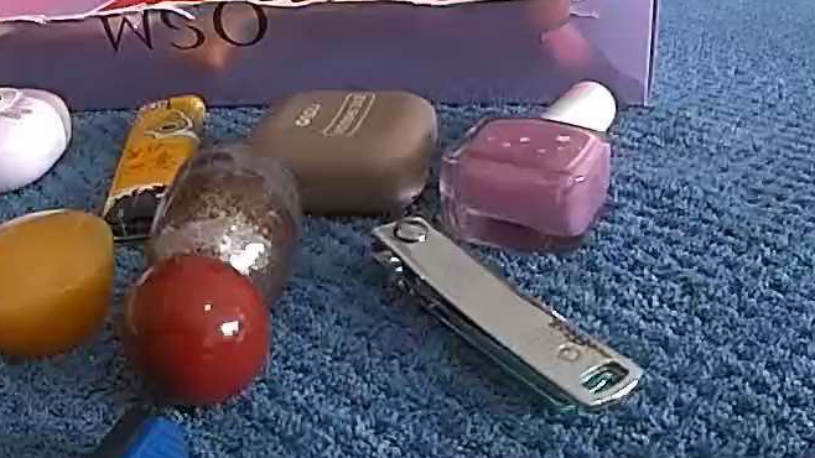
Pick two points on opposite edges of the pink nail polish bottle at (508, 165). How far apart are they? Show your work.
Actual size: about 3.8 cm
Opposite edges: (441, 165), (608, 165)
Apparent size = 608 - 441 = 167 px
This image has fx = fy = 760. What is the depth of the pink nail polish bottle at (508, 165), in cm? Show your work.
Depth = focal length * actual size / apparent size = 760 * 3.8 / 167 = 17.3 cm
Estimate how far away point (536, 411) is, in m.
0.122
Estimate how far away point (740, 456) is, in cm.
11.2
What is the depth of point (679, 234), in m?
0.172
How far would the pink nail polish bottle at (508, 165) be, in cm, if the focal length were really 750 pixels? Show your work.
Depth = focal length * actual size / apparent size = 750 * 3.8 / 167 = 17.1 cm
